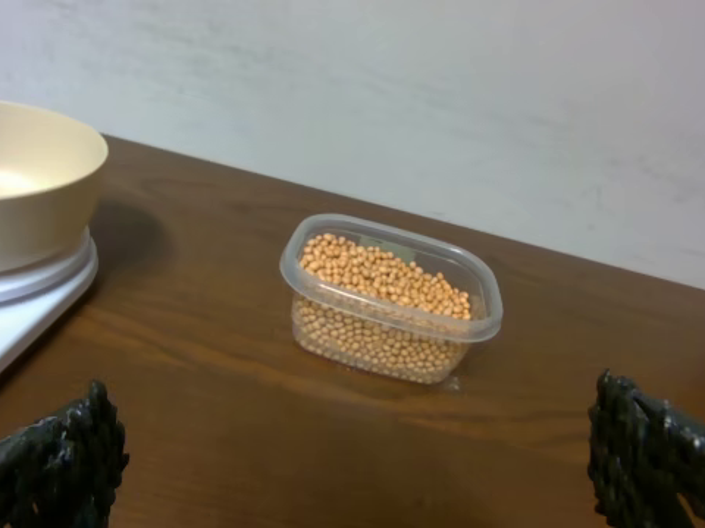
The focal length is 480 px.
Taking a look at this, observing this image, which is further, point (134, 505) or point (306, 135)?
point (306, 135)

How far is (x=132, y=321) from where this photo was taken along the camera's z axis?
340mm

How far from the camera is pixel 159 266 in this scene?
403mm

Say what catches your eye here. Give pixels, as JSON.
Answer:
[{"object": "clear tub", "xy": [381, 352]}]

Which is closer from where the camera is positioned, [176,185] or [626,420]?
[626,420]

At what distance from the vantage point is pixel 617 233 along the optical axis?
0.627m

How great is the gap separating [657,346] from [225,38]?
565mm

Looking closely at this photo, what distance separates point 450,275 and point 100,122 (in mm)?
485

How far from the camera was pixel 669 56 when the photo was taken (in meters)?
0.521

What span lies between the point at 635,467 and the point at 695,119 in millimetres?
624

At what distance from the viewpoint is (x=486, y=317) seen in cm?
33.3

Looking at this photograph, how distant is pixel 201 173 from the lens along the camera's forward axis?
575mm

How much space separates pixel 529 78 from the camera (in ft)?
1.766

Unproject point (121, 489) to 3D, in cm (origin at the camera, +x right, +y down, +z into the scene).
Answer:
(-11.8, 11.5, 24.0)

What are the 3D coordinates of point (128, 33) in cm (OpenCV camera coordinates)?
(-25.6, -26.5, 53.7)

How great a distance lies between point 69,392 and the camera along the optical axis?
0.280m

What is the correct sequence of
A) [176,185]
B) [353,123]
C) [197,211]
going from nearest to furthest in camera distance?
[197,211] < [176,185] < [353,123]

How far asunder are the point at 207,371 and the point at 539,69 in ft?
1.557
